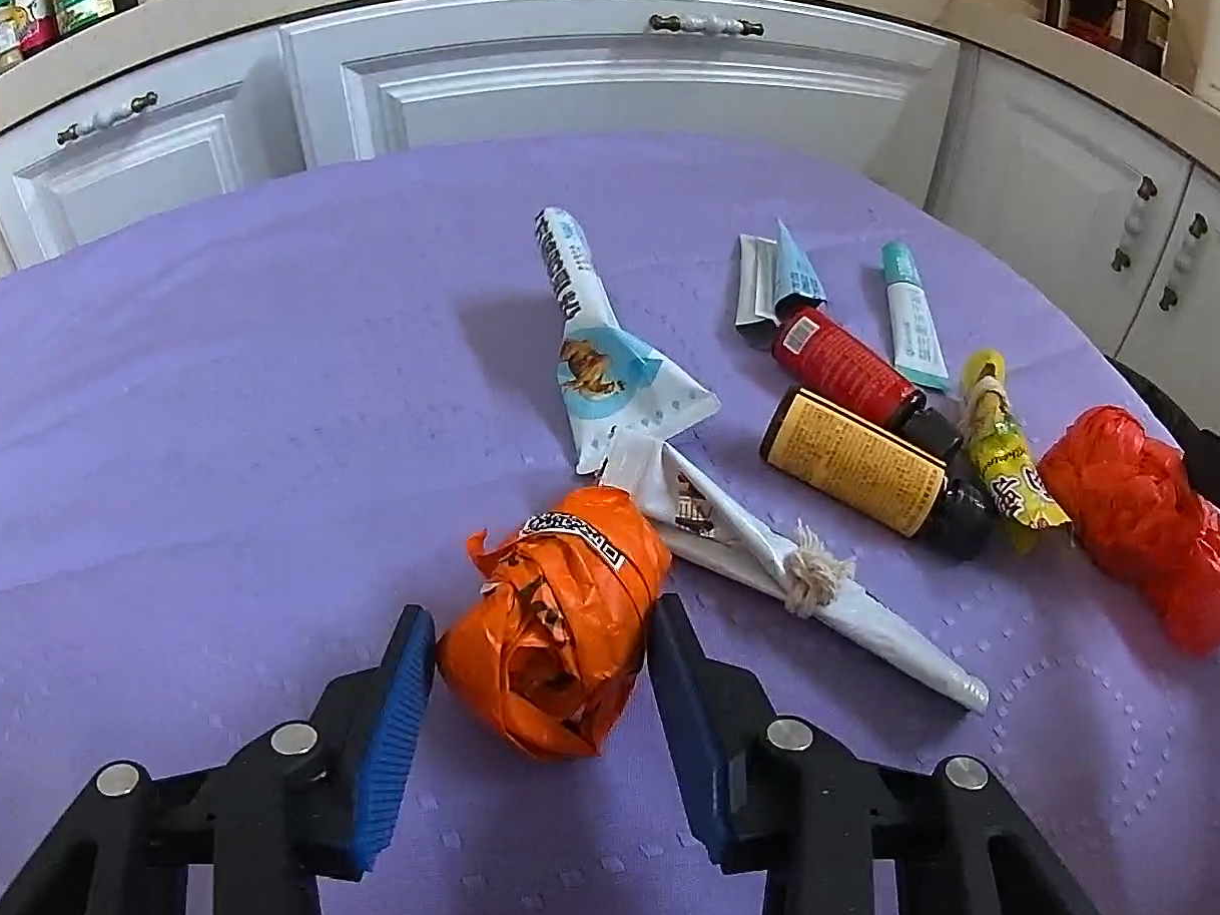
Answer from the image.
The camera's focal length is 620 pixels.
The span of the crumpled orange wrapper from edge to edge is 31 millimeters.
The purple cloth sits 189 millimeters from the camera.
The crumpled orange wrapper at [557, 622] lies at a distance from the purple cloth at [131, 447] of about 178 millimeters.
